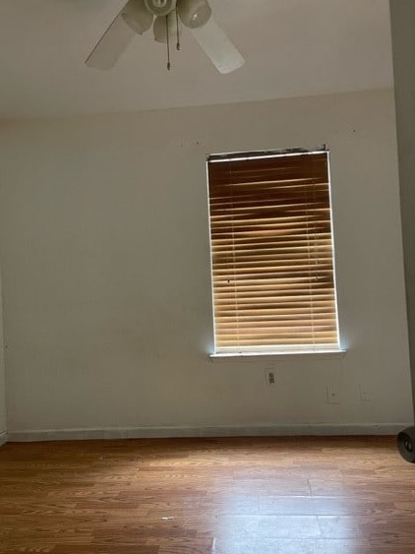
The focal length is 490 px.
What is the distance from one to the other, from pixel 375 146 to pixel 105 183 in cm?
210

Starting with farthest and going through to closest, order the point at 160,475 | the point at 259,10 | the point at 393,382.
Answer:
1. the point at 393,382
2. the point at 160,475
3. the point at 259,10

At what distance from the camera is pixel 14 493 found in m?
2.89

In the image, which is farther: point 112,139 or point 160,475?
point 112,139

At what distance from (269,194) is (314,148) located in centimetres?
49

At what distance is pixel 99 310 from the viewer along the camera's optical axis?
3.89 metres

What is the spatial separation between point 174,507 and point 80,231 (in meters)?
2.19

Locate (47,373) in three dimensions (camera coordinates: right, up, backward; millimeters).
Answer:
(-1263, -760, -3900)

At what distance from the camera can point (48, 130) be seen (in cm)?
393

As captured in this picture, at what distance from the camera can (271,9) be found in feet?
8.07

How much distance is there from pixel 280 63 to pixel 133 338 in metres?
2.25

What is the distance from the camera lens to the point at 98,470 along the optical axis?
318 centimetres

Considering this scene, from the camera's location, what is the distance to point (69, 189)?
3914 mm

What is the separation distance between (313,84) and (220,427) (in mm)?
2632

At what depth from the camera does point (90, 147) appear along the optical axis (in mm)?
3910

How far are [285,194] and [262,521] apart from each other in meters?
2.30

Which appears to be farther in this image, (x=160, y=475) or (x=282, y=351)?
(x=282, y=351)

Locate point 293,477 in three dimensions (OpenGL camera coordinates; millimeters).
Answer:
(508, -1186, -2967)

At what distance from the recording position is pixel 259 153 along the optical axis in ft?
12.6

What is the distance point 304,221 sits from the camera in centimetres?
381

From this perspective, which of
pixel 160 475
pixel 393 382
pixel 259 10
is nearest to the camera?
pixel 259 10

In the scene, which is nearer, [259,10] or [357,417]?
[259,10]

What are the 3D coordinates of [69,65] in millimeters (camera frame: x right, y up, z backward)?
(-837, 1281, -2947)
